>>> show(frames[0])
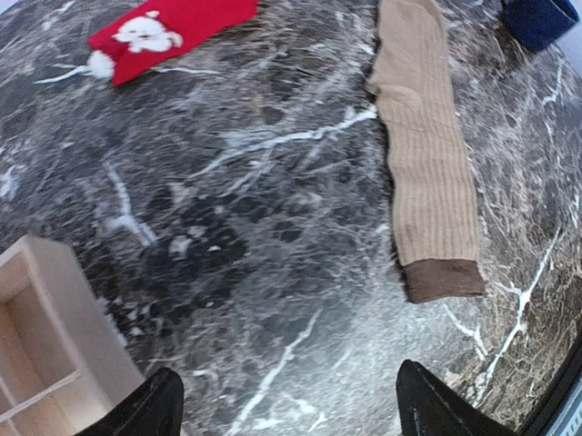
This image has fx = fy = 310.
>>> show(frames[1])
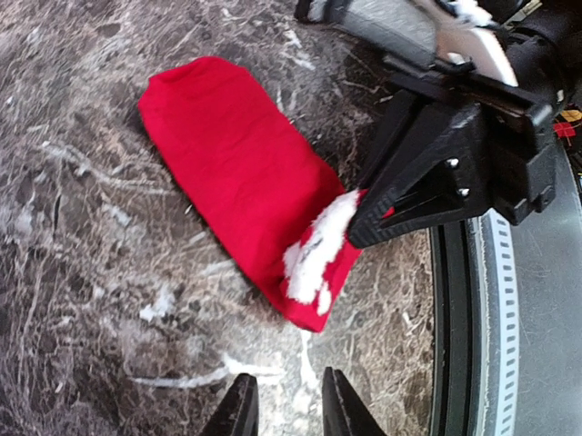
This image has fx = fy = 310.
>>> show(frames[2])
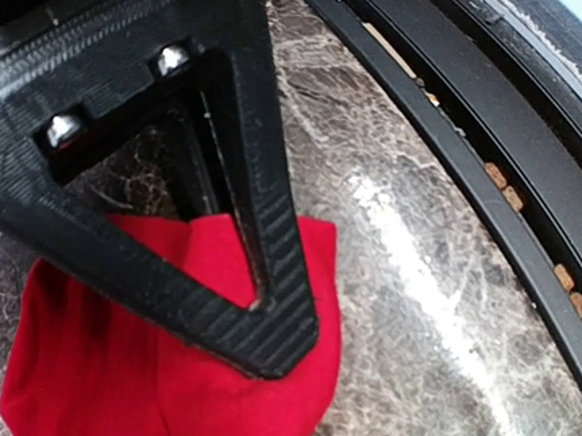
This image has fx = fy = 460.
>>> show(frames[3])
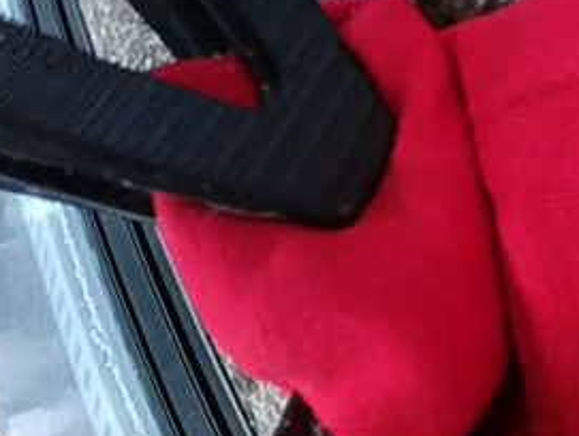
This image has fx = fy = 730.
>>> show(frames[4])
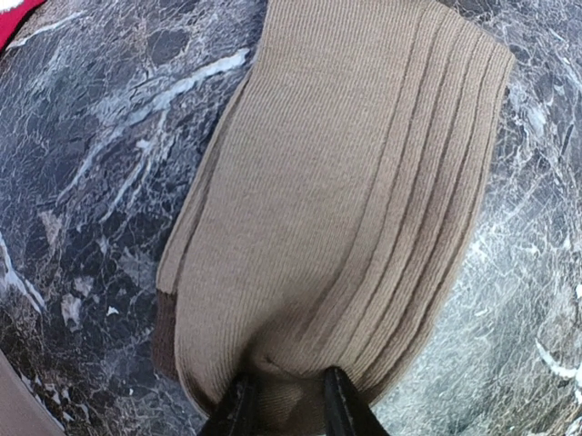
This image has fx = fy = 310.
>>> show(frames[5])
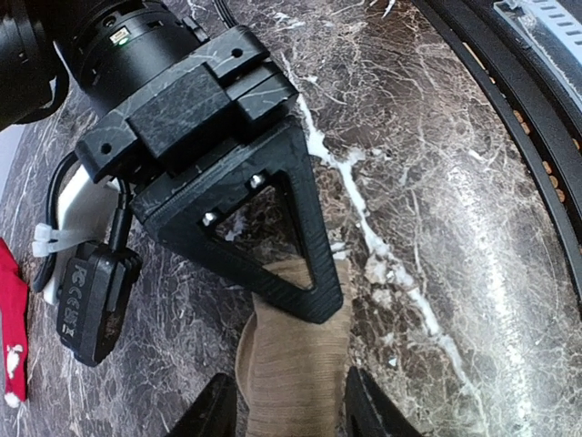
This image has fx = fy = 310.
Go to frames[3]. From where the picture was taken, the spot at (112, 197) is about 0.09 m away.
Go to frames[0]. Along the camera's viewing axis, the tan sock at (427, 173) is 0.22 m out.
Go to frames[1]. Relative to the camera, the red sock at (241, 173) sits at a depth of 0.16 m.
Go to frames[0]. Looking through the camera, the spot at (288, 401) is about 0.18 m away.
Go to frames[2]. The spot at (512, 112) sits 0.13 m from the camera.
